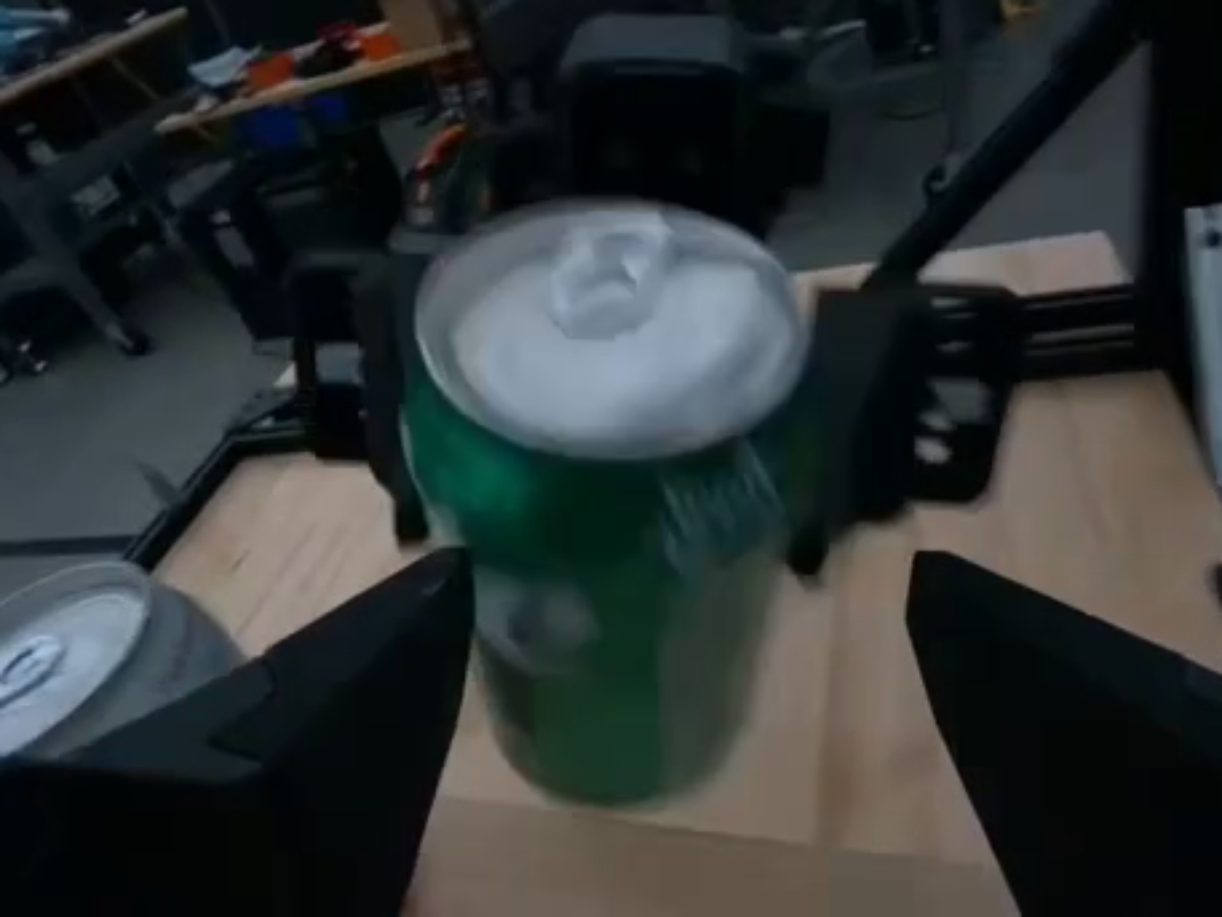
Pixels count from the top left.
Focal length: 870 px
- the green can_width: 56 mm
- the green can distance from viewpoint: 114 mm
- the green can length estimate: 109 mm
